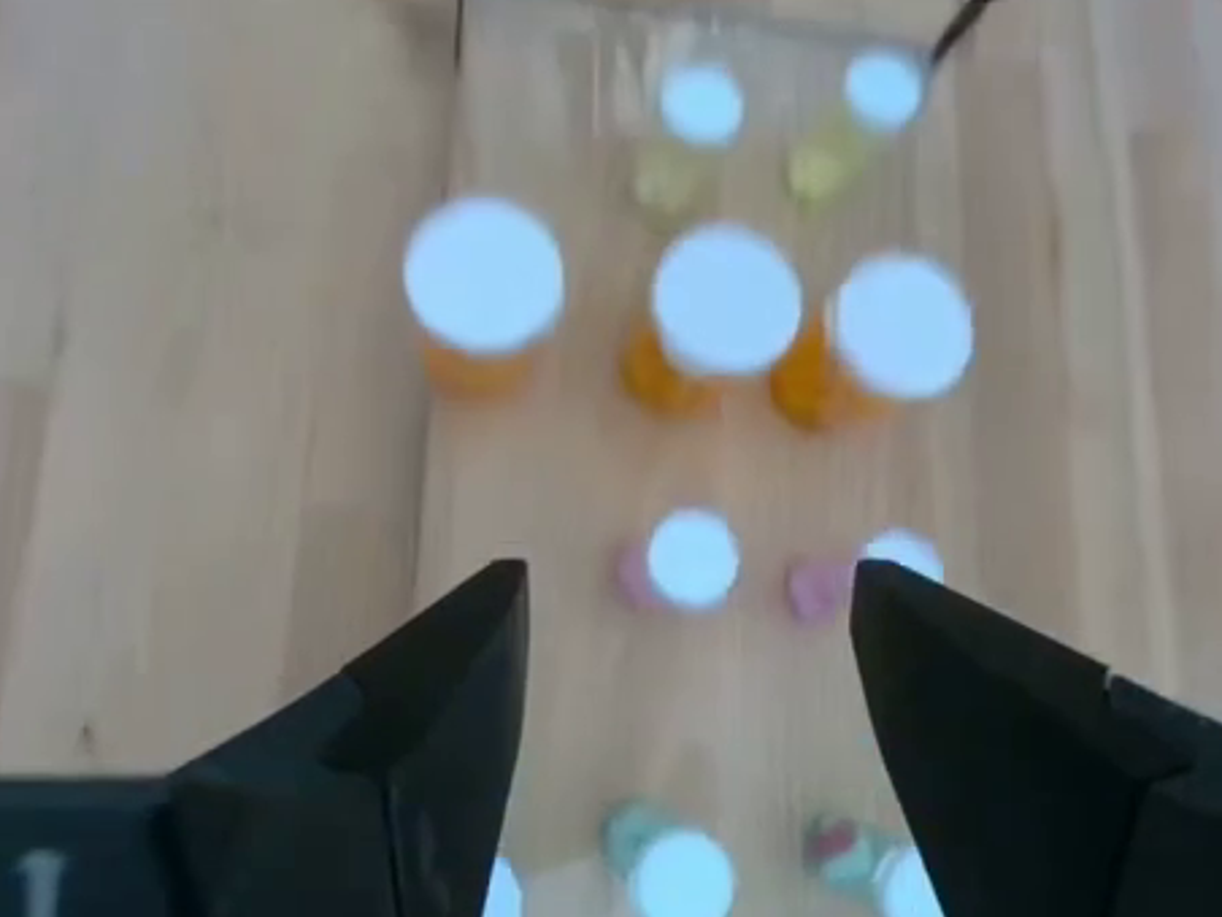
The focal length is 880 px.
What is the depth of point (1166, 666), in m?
0.379
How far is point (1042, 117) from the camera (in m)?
0.431
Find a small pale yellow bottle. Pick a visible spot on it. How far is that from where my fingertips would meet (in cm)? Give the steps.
Where the fingertips would meet: pixel (679, 617), depth ≈ 10.9 cm
Small pale yellow bottle: pixel (852, 133), depth ≈ 30.2 cm
Ahead = object depth - fingertip depth = 30.2 - 10.9 = 19.3 cm
Right of the fingertips ≈ 7.9 cm
Down from the fingertips ≈ -13.3 cm
Total distance = sqrt(ahead^2 + right^2 + down^2) = sqrt(19.3^2 + 7.9^2 + (-13.3)^2) = 24.7 cm
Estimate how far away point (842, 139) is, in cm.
30.9
